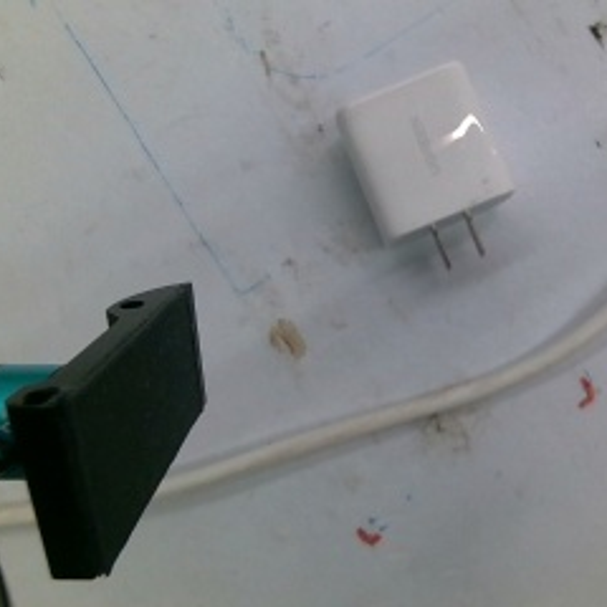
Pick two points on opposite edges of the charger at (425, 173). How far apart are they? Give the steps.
Physical span: about 4.5 cm
Opposite edges: (367, 198), (493, 146)
Span in the image = sqrt((493 - 367)^2 + (198 - 146)^2) = 136 px
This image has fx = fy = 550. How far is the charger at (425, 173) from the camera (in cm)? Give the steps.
Depth = focal length * physical span / span in the image = 550 * 4.5 / 136 = 18.2 cm
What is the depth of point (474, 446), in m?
0.205
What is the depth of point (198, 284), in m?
0.208
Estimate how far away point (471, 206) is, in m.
0.180
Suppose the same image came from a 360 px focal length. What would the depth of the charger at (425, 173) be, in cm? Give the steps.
Depth = focal length * physical span / span in the image = 360 * 4.5 / 136 = 11.9 cm
